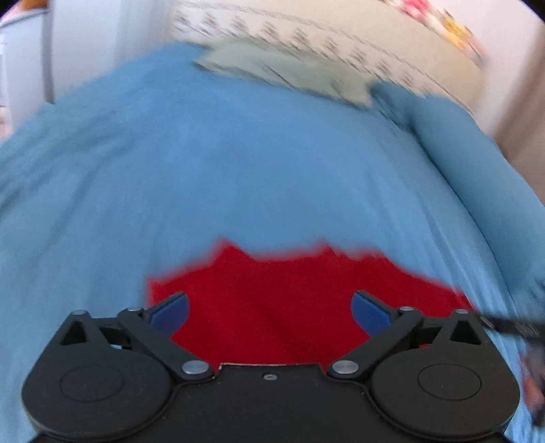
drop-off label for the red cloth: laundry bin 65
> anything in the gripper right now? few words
Nothing clearly gripped, fingers open over red cloth
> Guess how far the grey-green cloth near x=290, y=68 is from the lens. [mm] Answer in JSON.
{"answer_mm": 803}
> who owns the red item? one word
Unknown
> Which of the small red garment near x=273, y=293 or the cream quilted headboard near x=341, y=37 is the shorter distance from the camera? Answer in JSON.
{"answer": "small red garment"}
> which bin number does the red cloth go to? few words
laundry bin 65
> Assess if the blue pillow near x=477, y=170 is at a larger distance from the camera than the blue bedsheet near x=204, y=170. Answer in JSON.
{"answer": true}
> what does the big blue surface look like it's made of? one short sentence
It looks like soft woven fabric.
